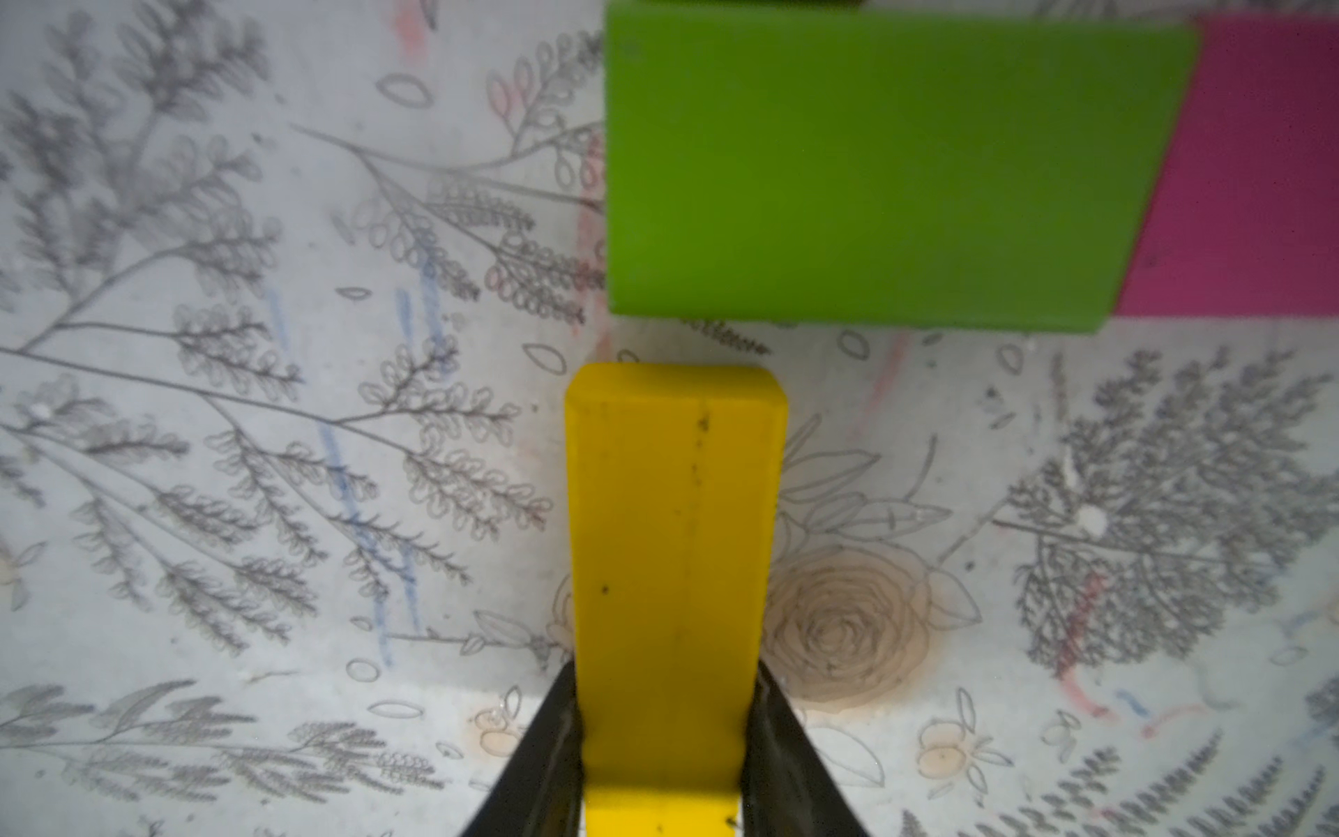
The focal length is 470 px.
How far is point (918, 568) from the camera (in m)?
0.09
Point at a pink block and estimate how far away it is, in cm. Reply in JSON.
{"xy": [1206, 251], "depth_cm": 5.4}
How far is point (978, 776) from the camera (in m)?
0.11
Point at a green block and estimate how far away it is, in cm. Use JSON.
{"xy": [973, 111], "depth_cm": 5.0}
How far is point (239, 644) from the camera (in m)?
0.09
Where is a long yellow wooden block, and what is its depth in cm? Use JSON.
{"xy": [690, 594], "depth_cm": 7.1}
